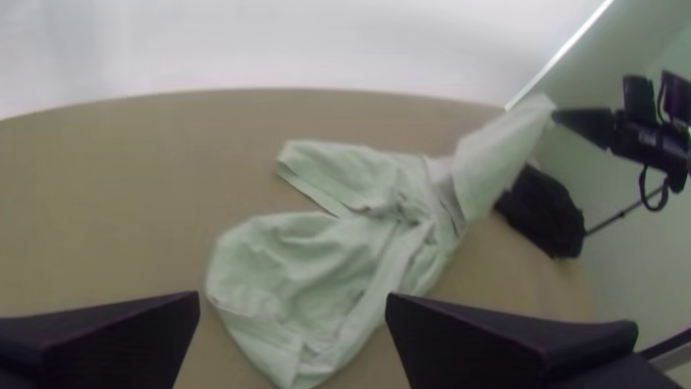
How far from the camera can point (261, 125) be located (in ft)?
1.542

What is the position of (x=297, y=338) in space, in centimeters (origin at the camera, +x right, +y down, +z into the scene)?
(-5.0, 15.9, 34.6)

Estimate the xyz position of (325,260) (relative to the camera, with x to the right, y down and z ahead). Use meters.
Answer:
(-0.023, 0.079, 0.401)

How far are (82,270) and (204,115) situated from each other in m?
0.267

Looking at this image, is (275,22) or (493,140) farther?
(275,22)

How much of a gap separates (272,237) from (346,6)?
0.438m

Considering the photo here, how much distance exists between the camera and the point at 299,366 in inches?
13.08

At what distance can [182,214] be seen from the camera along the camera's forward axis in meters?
0.358

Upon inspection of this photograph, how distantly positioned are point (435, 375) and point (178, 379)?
30.4 cm

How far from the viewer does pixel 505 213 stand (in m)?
0.606

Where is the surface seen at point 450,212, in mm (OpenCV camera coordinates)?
(161, 26, 500)

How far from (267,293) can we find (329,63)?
0.496 meters

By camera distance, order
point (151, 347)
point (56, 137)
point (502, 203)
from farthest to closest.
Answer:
point (502, 203) > point (56, 137) > point (151, 347)

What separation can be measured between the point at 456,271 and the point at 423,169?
16.8 cm

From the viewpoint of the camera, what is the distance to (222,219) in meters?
0.377

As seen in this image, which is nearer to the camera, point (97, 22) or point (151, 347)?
point (151, 347)

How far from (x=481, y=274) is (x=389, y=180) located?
0.223 m

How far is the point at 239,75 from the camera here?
603mm

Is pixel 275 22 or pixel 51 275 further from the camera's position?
pixel 275 22

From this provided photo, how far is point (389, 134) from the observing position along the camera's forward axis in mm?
578

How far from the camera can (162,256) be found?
32.5cm

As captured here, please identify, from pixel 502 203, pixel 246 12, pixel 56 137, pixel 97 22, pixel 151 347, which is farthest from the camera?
pixel 502 203

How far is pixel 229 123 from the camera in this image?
449 mm
